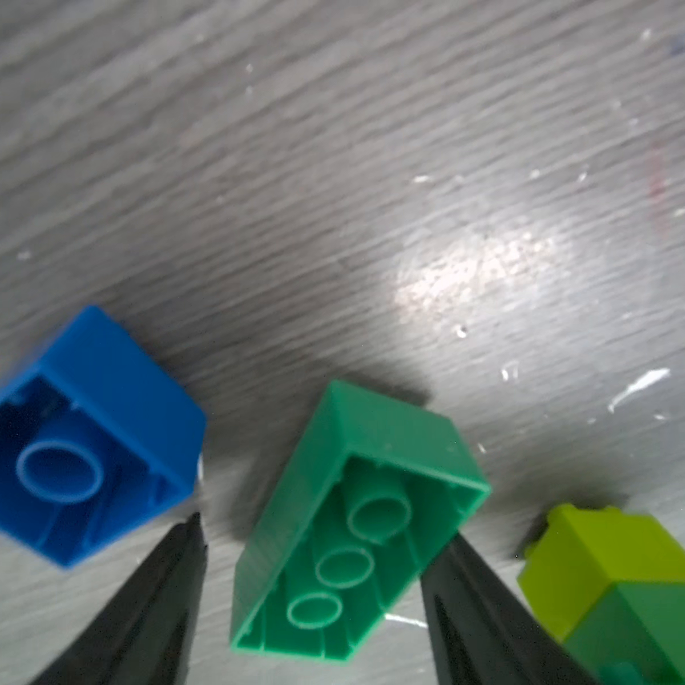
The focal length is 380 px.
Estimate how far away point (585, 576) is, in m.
0.099
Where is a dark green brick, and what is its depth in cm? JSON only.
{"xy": [352, 534], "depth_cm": 7.7}
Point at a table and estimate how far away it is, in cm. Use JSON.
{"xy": [281, 178], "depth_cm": 6.6}
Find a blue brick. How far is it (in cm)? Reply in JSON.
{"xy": [67, 439], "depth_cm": 6.0}
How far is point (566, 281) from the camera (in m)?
0.080
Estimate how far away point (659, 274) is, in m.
0.082
